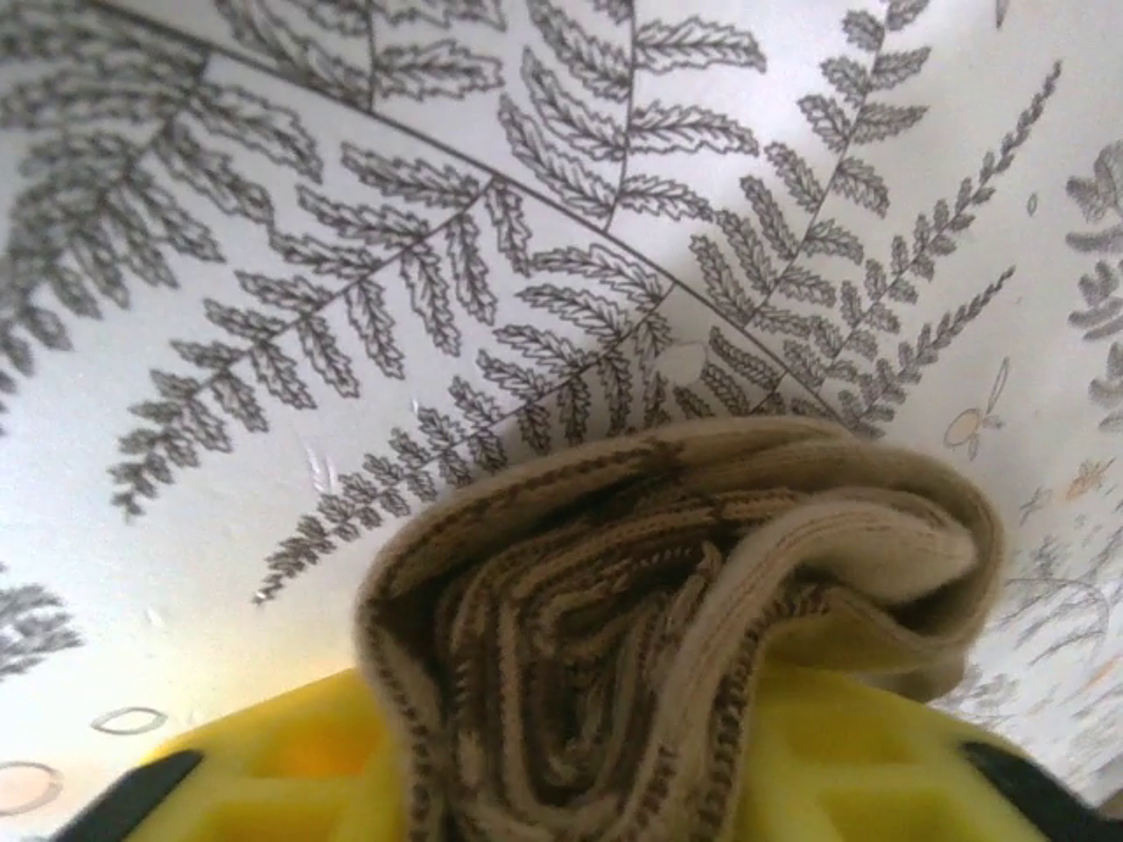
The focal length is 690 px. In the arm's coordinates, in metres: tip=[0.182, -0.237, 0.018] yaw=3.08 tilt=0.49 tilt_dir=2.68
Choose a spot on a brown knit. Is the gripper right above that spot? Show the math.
Brown knit: pixel (567, 623)
Going straight down, the gripper lands at: (553, 625)
Offset right in the image ~ -0.004 m
Offset up in the image ~ 0.021 m
Image right, in the arm's axes = (cos(yaw), sin(yaw)) = (cos(3.08), sin(3.08)) = (-0.998, 0.062)
Image up, in the arm's axes = (-sin(yaw), cos(yaw)) = (-0.062, -0.998)
Move = offset right * image right + offset up * image up = -0.004 * (-0.998, 0.062) + 0.021 * (-0.062, -0.998) = (0.003, -0.021) m
New position = tip + move = (0.182, -0.237) + (0.003, -0.021) = (0.185, -0.258) m
Distance to move = sqrt(0.003**2 + (-0.021)**2) = 0.021 m
Lined up (within 0.02 m)? 0.021 >= 0.02, so no
